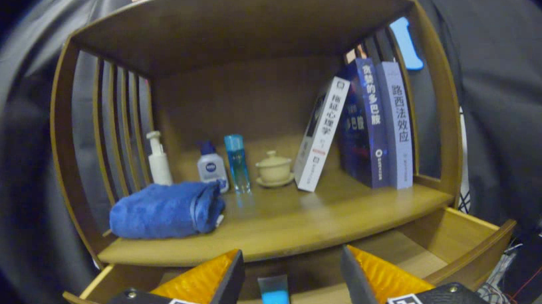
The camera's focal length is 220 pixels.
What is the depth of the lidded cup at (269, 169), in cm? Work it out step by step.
Actual size ≈ 7.5 cm
Endpoints: (257, 171), (291, 166)
Size in pixels = √((291 − 257)² + (171 − 166)²) = 34 px
Distance from the camera = focal length × actual size ÷ size in pixels = 220 × 7.5 ÷ 34 = 48.5 cm
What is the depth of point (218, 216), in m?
0.316
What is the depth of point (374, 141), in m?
0.356
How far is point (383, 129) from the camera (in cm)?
35.2
